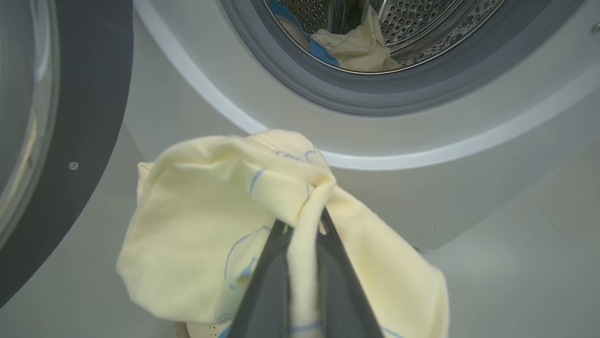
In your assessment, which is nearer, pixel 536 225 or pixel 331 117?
pixel 331 117

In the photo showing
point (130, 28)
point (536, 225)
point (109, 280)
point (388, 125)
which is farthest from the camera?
point (536, 225)

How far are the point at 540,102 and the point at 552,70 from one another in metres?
0.033

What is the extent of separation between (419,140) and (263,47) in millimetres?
211

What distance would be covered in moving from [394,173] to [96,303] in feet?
1.636

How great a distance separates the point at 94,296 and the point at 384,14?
0.775 metres

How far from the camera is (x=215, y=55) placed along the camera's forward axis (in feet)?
0.802

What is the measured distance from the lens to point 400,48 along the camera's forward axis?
539mm

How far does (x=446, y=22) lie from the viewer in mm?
484

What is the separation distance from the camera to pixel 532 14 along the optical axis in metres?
0.168

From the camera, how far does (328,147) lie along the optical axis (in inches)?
11.84

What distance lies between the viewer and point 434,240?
1.612 feet

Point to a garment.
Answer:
(202, 220)

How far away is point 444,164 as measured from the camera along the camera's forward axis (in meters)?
0.282

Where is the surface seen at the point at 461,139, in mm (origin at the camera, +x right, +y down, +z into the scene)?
(191, -47, 267)

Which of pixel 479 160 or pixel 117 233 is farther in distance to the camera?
pixel 117 233

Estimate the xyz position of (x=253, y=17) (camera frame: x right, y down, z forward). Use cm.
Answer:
(-4.7, -16.2, 22.4)

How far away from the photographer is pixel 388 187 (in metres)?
0.330
